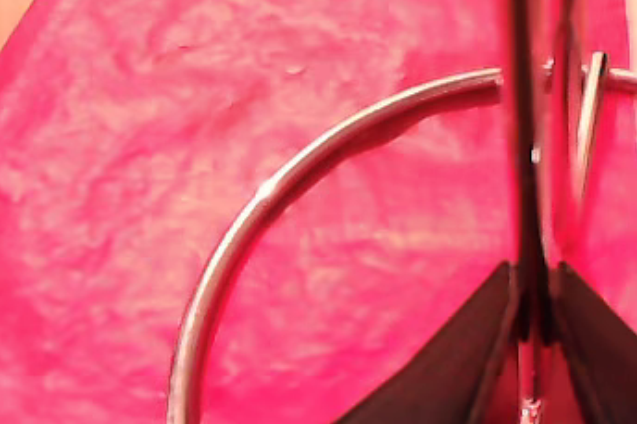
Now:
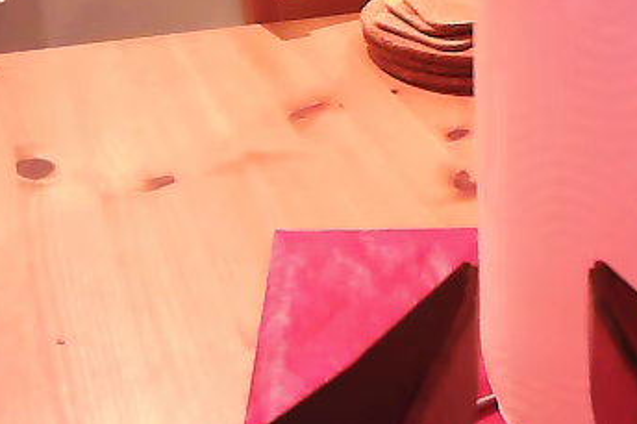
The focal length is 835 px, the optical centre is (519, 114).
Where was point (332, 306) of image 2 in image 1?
out of view
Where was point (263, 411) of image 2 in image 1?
[44, 79]
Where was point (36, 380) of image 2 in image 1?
out of view
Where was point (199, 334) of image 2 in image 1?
out of view
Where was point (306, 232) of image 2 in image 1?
out of view
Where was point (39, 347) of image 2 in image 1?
out of view
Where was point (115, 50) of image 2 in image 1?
out of view
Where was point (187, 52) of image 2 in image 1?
out of view
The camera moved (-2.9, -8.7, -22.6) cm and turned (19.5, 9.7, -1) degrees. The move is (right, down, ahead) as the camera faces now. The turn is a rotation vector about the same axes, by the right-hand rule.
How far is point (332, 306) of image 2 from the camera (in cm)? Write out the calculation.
Match in image 1: out of view, so can't triangulate
Depth ≈ 47.4 cm
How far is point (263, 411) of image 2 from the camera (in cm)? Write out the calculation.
Match in image 1: (44, 79)
Lens distortion: small
Without the rotation = (44, 79) rotated by (-19.5, -9.7, 1) degrees = (-197, 375)
Shift in x = -197 − 263 = -460 px
Pixels from centre = -197 − 519 = -716 px
Depth = (focal length × move right − pixels from centre × move ahead) ÷ shift = (835 × (-2.9) − (-716) × (-22.6)) ÷ (-460) = (-2421.5 − 16181.6) ÷ (-460) = -18603.1 ÷ (-460) = 40.4 cm
